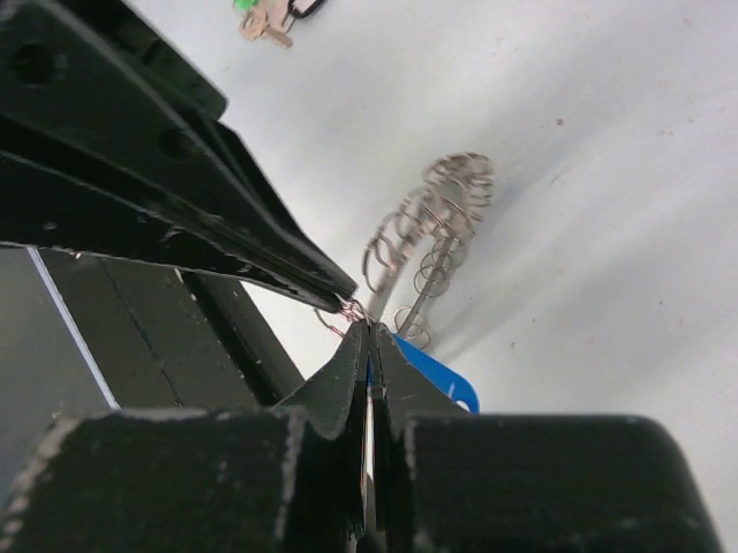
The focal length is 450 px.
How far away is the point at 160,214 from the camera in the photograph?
12.0 centimetres

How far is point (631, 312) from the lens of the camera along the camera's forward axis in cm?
26.9

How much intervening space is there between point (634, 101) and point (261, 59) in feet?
0.90

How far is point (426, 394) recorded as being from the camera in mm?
86

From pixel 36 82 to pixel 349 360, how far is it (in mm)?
85

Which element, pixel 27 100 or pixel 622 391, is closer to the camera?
pixel 27 100

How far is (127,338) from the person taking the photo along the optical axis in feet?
1.28

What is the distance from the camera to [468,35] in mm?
307

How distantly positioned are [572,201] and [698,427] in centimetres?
15.0

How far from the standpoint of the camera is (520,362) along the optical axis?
0.29m

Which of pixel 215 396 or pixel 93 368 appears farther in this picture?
pixel 93 368

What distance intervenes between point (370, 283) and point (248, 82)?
196mm

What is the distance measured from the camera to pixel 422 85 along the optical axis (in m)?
0.32

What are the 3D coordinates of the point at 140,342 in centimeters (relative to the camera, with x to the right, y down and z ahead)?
(-20.1, 5.4, 38.4)

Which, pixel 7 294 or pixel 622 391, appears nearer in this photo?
pixel 622 391

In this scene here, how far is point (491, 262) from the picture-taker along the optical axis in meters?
0.30

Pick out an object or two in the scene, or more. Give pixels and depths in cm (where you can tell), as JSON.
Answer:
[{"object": "green-tagged key", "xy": [263, 16], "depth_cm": 35.8}, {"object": "blue-tagged key", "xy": [432, 369]}]

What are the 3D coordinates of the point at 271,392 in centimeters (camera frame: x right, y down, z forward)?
(-8.0, 8.8, 35.1)
